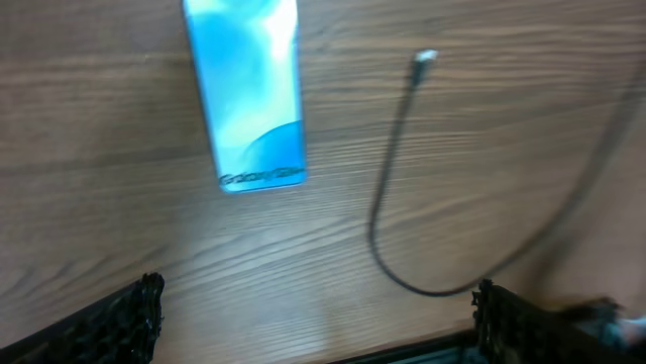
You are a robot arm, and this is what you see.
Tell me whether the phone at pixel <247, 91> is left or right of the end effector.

Left, no doubt.

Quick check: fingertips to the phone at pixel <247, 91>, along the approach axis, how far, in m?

Approx. 0.188 metres.

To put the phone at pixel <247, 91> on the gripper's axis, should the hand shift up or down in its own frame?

It's up.

